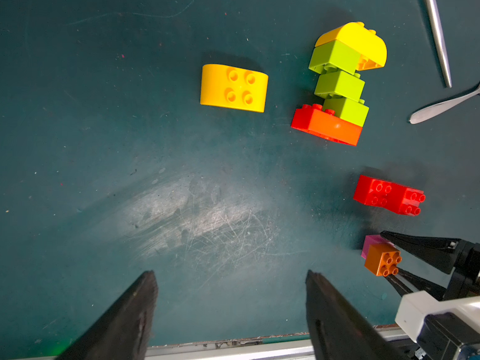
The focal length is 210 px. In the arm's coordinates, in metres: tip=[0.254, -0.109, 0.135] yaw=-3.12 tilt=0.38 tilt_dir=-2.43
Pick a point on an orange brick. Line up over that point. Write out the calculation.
Orange brick: pixel (384, 258)
Where the gripper would land: (195, 191)
Gap right in the image ≈ 0.225 m
Gap up in the image ≈ -0.093 m
Image right, in the arm's axes = (cos(yaw), sin(yaw)) = (cos(-3.12), sin(-3.12)) = (-1.000, -0.022)
Image up, in the arm's axes = (-sin(yaw), cos(yaw)) = (0.022, -1.000)
Move = gap right × image right + gap up × image up = 0.225 × (-1.000, -0.022) + (-0.093) × (0.022, -1.000) = (-0.227, 0.088) m
Target = tip + move = (0.254, -0.109) + (-0.227, 0.088) = (0.027, -0.021) m
Length of the move = √((-0.227)² + 0.088²) = 0.243 m
Lined up to begin with (within 0.02 m)? 0.243 ≥ 0.02, so no
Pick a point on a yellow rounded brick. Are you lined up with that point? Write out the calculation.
Yellow rounded brick: pixel (233, 87)
Where the gripper would land: (195, 191)
Gap right in the image ≈ 0.033 m
Gap up in the image ≈ 0.092 m
Image right, in the arm's axes = (cos(yaw), sin(yaw)) = (cos(-3.12), sin(-3.12)) = (-1.000, -0.022)
Image up, in the arm's axes = (-sin(yaw), cos(yaw)) = (0.022, -1.000)
Move = gap right × image right + gap up × image up = 0.033 × (-1.000, -0.022) + 0.092 × (0.022, -1.000) = (-0.031, -0.093) m
Target = tip + move = (0.254, -0.109) + (-0.031, -0.093) = (0.223, -0.202) m
Length of the move = √((-0.031)² + (-0.093)²) = 0.098 m
Lined up (within 0.02 m)? 0.098 ≥ 0.02, so no
